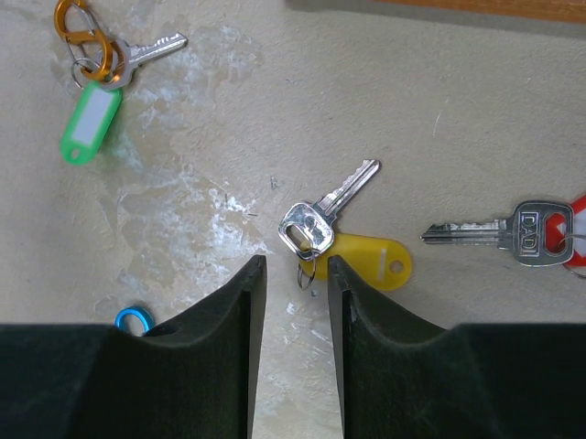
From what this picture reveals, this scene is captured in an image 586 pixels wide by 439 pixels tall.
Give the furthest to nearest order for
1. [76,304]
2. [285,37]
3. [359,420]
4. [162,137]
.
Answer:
[76,304] > [162,137] > [285,37] > [359,420]

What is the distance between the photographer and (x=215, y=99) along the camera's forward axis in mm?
170

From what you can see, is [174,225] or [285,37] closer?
[285,37]

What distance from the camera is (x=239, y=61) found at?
0.164m

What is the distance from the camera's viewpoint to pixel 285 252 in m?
0.168

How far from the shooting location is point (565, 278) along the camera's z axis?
135 millimetres

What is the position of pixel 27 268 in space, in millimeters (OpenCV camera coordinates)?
(-167, 27, 218)

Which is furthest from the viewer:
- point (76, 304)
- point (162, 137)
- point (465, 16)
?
point (76, 304)

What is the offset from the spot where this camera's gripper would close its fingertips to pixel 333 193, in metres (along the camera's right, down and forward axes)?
(0.016, -0.029, 0.008)

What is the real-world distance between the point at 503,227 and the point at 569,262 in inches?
1.02

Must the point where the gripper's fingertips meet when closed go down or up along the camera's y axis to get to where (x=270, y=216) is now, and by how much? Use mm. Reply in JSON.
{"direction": "up", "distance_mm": 20}

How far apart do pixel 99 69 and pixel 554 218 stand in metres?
0.215

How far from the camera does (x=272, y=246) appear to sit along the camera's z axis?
0.169m

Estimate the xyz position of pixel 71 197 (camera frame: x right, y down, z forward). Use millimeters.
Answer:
(-129, -15, 202)

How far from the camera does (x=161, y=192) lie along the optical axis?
0.184m

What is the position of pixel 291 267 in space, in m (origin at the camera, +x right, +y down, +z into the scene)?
(-0.003, 0.020, 0.167)

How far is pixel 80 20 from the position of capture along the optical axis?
0.188 meters

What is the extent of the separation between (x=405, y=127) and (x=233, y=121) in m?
0.078

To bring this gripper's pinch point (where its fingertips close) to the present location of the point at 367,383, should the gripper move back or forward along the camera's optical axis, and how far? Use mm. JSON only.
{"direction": "back", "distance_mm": 92}

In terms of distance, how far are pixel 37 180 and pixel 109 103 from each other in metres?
0.072

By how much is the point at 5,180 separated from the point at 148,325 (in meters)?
0.130

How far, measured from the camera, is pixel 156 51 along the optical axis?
0.577ft

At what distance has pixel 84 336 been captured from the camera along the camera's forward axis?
3.3 cm

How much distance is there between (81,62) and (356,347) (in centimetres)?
20.8

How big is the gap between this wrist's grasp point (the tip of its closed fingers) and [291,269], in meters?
0.019

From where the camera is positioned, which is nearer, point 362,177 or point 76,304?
point 362,177

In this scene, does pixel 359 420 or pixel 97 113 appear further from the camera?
pixel 97 113
